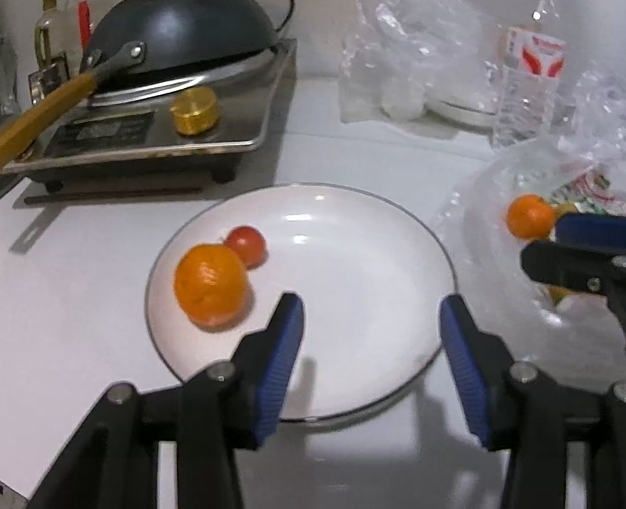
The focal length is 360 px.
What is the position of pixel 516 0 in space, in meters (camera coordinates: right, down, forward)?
(0.376, -0.486, 0.473)

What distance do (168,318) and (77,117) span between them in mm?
259

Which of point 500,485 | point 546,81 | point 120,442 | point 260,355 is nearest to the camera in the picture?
point 120,442

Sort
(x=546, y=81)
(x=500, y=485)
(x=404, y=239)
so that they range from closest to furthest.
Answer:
(x=500, y=485), (x=404, y=239), (x=546, y=81)

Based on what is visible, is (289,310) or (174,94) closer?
(289,310)

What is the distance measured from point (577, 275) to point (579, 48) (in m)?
0.757

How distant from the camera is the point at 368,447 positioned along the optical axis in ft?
0.499

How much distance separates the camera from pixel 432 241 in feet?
0.698

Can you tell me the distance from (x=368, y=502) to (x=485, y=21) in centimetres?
45.3

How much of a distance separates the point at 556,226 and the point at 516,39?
0.867ft

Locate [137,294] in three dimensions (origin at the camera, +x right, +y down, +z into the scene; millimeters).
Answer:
(-124, 31, 230)

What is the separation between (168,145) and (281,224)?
112 mm

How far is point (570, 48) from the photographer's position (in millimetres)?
514

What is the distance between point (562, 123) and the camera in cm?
29.7

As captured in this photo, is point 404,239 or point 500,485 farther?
point 404,239

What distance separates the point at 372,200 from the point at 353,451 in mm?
166

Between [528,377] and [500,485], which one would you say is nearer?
[528,377]

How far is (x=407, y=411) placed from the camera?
16.5 centimetres

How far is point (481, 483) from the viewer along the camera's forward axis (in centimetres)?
13.0

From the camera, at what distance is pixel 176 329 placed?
0.604 ft

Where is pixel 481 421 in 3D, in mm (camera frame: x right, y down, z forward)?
(36, 39, 68)

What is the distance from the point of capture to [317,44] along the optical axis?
0.583 meters

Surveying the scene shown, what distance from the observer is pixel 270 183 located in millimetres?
329
